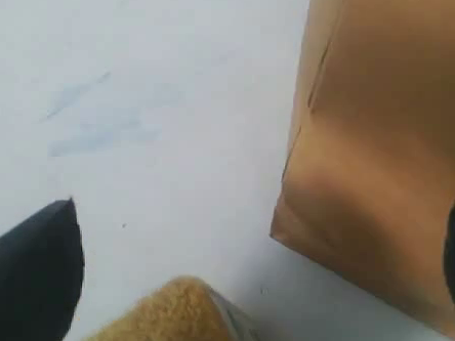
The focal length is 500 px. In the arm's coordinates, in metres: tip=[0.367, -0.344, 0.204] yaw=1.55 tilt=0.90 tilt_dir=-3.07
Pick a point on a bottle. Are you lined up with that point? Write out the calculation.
Bottle: pixel (168, 329)
Going straight down, the gripper lands at: (302, 331)
Error right in the picture ≈ -0.037 m
Error up in the picture ≈ -0.013 m
Picture right, in the arm's axes = (cos(yaw), sin(yaw)) = (cos(1.55), sin(1.55)) = (0.021, 1.000)
Picture up, in the arm's axes = (-sin(yaw), cos(yaw)) = (-1.000, 0.021)
Move = error right · picture right + error up · picture up = -0.037 · (0.021, 1.000) + (-0.013) · (-1.000, 0.021) = (0.012, -0.037) m
Goal = tip + move = (0.367, -0.344) + (0.012, -0.037) = (0.379, -0.381) m
Distance to move = √(0.012² + (-0.037)²) = 0.039 m
Lined up (within 0.02 m)? 0.039 ≥ 0.02, so no
